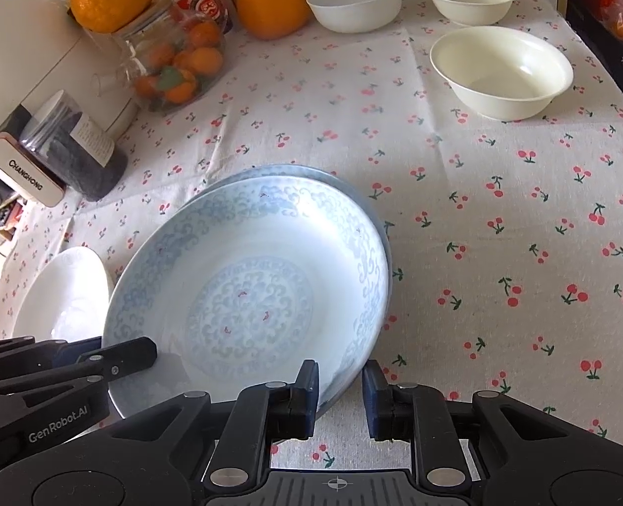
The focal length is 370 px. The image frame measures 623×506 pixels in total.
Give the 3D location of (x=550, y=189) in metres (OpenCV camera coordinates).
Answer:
(0.161, -0.046, 0.211)

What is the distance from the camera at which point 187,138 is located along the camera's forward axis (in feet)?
1.17

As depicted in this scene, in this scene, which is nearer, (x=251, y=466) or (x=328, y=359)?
(x=251, y=466)

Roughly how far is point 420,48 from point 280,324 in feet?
1.01

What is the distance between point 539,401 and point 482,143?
0.18m

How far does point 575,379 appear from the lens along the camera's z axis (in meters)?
0.15

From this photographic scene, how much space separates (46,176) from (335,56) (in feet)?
1.12

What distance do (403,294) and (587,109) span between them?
0.23 m

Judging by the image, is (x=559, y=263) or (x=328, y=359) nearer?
(x=328, y=359)

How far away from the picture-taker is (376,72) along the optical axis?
1.058 feet

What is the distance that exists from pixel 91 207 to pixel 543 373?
0.44m

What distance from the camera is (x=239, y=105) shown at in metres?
0.36

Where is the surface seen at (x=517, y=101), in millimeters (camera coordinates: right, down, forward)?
(138, -107, 209)

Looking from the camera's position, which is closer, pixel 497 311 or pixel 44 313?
pixel 497 311

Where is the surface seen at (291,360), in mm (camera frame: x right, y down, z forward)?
(-10, 50, 168)

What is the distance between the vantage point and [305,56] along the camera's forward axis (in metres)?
0.37

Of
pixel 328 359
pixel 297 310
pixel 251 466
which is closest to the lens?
pixel 251 466

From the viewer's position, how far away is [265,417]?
0.249 feet

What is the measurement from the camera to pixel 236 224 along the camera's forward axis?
0.719ft

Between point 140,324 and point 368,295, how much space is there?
13.2cm

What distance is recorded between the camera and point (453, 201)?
23.0 cm

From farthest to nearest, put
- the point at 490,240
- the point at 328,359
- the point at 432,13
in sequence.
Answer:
the point at 432,13
the point at 490,240
the point at 328,359

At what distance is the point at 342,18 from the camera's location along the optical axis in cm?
34.0
